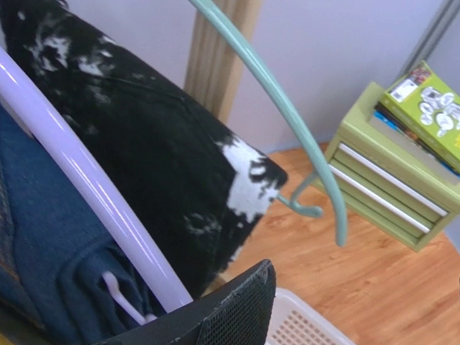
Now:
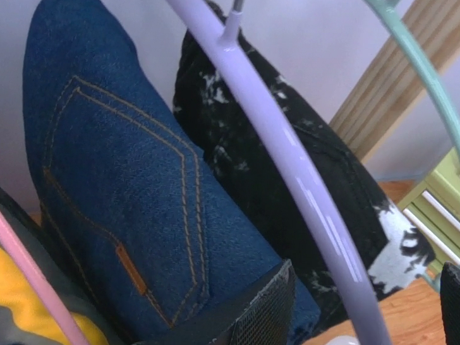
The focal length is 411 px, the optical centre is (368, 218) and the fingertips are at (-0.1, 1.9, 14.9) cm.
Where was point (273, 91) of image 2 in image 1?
[96, 51]
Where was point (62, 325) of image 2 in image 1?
out of view
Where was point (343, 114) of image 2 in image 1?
[192, 67]
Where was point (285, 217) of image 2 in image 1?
[143, 169]
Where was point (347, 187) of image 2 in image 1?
[187, 129]
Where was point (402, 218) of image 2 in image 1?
[248, 150]
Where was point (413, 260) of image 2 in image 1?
[263, 186]
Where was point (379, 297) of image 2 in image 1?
[247, 229]
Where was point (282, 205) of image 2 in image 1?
[137, 160]
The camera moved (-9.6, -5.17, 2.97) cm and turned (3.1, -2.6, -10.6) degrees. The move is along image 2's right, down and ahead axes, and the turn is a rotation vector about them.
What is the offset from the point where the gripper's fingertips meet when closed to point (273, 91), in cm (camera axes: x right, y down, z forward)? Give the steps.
Same point in image 1: (96, 51)
Lens distortion: small
Corrected for the turn = (96, 51) rotated by (-3.1, 2.6, 10.6) degrees = (159, 37)
Parallax in x = 159 − 273 = -114 px
Pixels from centre = 159 − 368 = -209 px
Depth = (focal length × move right − pixels from centre × move ahead) ÷ parallax = (411 × (-9.6) − (-209) × 2.97) ÷ (-114) = (-3945.6 − (-620.73)) ÷ (-114) = -3324.87 ÷ (-114) = 29.2 cm
Right of the camera = (x − centre x) × depth ÷ focal length = (273 − 368) × 29.2 ÷ 411 = -6.7 cm
Down from the camera = (y − centre y) × depth ÷ focal length = (91 − 218) × 29.2 ÷ 411 = -9.0 cm
From the fingertips = (right, down, depth) − fingertips = (-6.7, -9.0, 29.2) − (-0.1, 1.9, 14.9) = (-6.6, -10.9, 14.3) cm
If I closed now, would that point be between the fingertips? no
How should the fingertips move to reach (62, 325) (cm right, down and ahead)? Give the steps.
Same point in image 1: out of view, so can't triangulate
Depth ≈ 19.6 cm
Right of the camera ≈ -14.8 cm
Down from the camera ≈ 5.2 cm
From the fingertips = (right, down, depth) − fingertips = (-14.8, 5.2, 19.6) − (-0.1, 1.9, 14.9) = (-14.7, 3.3, 4.7) cm
If I closed now, would that point be between the fingertips? no
